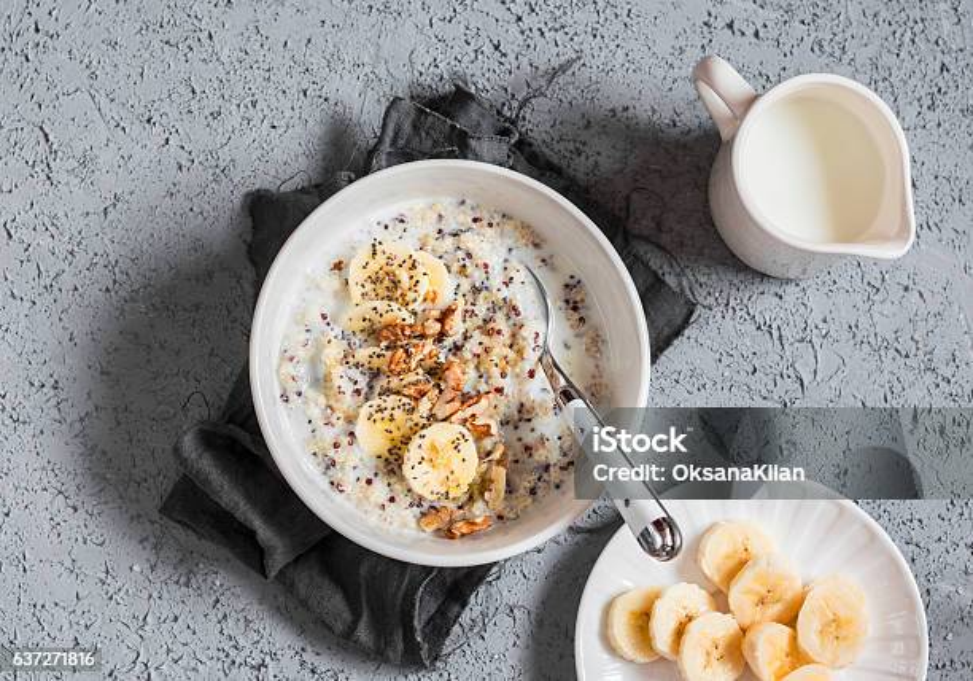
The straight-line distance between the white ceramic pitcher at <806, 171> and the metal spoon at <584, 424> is 5.4 in.
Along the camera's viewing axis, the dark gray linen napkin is 28.4 in out.
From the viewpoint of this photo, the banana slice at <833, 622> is 28.4 in away.
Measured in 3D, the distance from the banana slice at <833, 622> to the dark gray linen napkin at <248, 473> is 9.4 in.
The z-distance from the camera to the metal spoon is 27.5 in.
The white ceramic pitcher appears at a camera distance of 28.8 in.
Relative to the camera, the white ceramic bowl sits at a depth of 28.3 in.
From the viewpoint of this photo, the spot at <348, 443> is 28.0 in away.
